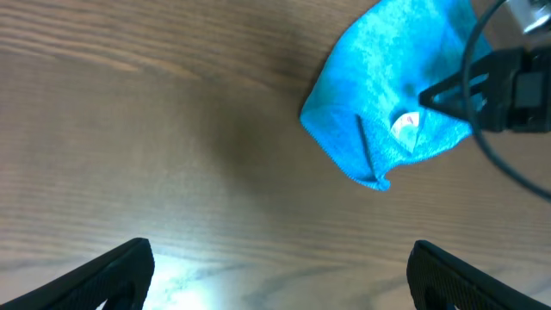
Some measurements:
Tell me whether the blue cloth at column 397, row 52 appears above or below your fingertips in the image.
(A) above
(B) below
(A)

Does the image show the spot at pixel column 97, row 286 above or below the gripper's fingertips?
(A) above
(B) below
(B)

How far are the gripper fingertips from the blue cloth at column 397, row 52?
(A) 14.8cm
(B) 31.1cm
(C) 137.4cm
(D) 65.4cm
(B)

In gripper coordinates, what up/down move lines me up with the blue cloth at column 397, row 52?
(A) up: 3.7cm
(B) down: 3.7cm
(A)

